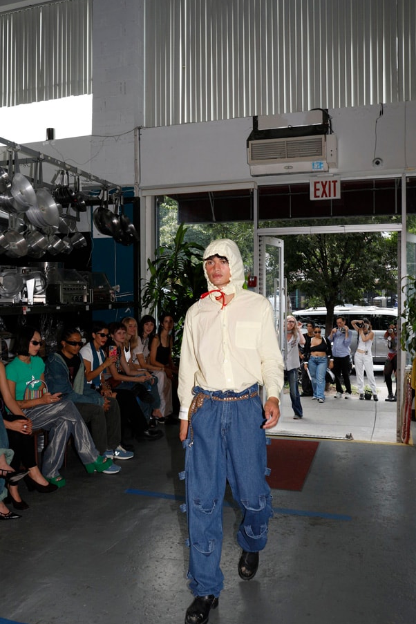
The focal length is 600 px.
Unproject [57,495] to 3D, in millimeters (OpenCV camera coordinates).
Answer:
(-1044, 1277, 4123)

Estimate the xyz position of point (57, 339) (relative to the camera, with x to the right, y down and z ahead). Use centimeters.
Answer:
(-161, 29, 631)

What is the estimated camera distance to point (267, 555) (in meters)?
3.25

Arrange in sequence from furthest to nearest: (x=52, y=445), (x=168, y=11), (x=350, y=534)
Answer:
(x=168, y=11)
(x=52, y=445)
(x=350, y=534)

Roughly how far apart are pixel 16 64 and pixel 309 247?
196 inches

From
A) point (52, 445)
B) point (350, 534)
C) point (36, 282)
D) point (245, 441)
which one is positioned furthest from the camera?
point (36, 282)

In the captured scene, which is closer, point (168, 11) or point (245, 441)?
point (245, 441)

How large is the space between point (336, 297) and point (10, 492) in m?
6.74

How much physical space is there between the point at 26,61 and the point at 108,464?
19.1ft

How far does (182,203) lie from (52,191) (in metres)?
1.72

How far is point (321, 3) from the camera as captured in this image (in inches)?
260

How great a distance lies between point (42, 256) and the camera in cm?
642

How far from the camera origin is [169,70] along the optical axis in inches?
283

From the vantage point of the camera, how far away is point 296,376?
7309 millimetres

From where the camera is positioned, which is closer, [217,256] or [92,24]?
[217,256]

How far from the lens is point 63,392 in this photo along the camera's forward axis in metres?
4.62

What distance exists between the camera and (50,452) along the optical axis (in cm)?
423

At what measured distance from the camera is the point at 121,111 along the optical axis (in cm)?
709

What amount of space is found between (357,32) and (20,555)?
19.8 ft

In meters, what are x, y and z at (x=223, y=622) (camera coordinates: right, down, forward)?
(0.07, 1.34, 2.59)

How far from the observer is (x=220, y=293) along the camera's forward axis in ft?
9.12

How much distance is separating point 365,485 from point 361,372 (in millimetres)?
4126

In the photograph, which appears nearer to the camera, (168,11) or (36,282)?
(36,282)
